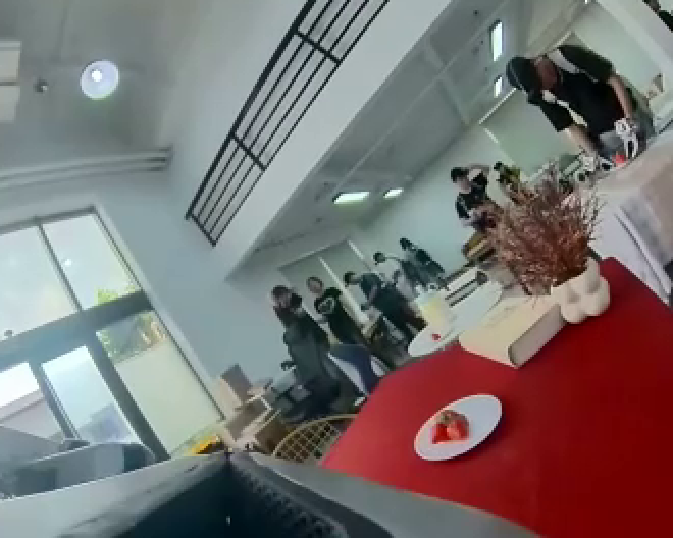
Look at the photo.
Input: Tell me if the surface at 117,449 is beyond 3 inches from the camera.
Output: Yes
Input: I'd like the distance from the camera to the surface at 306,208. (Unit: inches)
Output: 180.9 inches, roughly.
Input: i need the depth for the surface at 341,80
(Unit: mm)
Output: I'd say 3025 millimeters.
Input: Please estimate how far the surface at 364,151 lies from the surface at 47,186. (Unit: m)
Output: Roughly 4.376 meters in a straight line.
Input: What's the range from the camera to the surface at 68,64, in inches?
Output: Approximately 102.3 inches.
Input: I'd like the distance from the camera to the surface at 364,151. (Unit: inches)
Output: About 162.3 inches from the camera.
